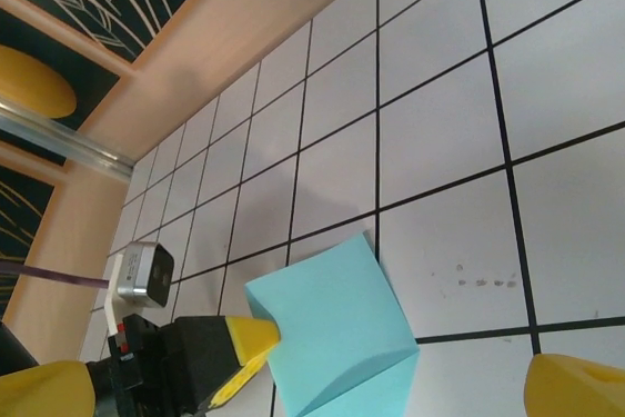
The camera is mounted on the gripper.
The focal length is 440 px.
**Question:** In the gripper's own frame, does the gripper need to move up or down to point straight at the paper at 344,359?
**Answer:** down

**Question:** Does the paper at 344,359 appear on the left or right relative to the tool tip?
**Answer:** right

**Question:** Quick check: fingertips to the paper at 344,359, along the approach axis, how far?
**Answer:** 0.152 metres

